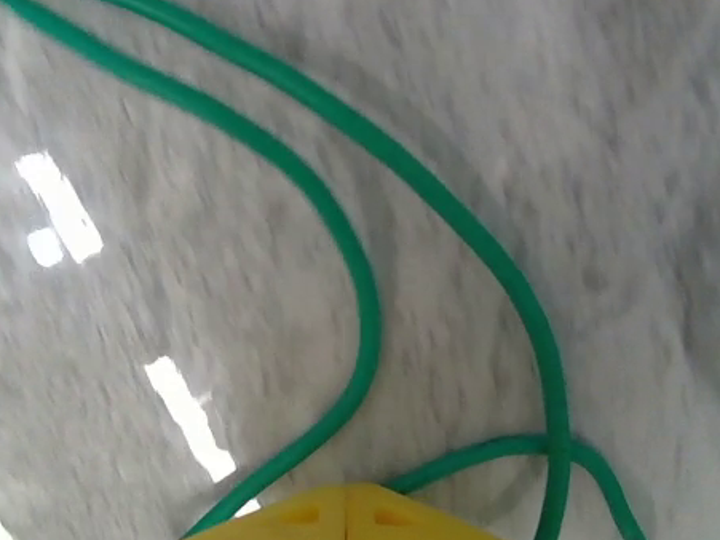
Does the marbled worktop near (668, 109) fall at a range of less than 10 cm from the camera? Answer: Yes
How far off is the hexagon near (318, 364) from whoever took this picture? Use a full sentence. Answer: This image doesn't seem to have a hexagon in it.
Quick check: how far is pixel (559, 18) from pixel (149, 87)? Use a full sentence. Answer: From pixel (559, 18) to pixel (149, 87) it is 5.1 cm.
